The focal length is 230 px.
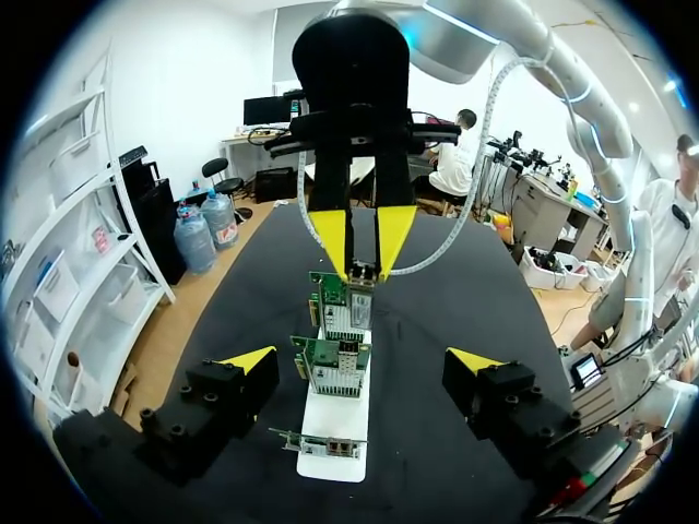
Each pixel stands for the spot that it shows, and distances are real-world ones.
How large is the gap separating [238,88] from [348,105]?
3.038 meters

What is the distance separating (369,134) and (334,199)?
0.056 meters

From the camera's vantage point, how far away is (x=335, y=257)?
0.118 meters

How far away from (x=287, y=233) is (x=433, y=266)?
1.154 feet

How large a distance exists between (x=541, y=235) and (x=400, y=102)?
208.5 centimetres

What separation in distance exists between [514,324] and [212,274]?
1.739 m

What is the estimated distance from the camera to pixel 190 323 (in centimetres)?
109.6

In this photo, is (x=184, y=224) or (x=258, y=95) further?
(x=258, y=95)

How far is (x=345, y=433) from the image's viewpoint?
0.223 m

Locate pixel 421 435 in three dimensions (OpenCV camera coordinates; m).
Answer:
(0.078, 0.215, 0.229)

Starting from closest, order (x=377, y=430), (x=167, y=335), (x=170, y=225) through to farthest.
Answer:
(x=377, y=430)
(x=167, y=335)
(x=170, y=225)

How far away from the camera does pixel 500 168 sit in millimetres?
1944

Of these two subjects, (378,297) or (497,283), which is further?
(497,283)

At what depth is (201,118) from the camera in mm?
1483

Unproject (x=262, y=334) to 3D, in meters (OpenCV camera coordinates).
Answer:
(-0.153, 0.106, 0.328)

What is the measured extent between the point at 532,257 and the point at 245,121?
334.3 cm

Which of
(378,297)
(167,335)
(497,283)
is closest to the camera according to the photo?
(378,297)

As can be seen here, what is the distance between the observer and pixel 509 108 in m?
1.944

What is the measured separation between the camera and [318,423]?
0.231 meters

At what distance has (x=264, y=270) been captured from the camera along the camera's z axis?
17.24 inches

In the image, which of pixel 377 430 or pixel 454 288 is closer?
pixel 377 430

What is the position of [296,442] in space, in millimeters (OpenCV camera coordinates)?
(-51, 141, 140)

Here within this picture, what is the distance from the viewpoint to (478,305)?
0.403 m
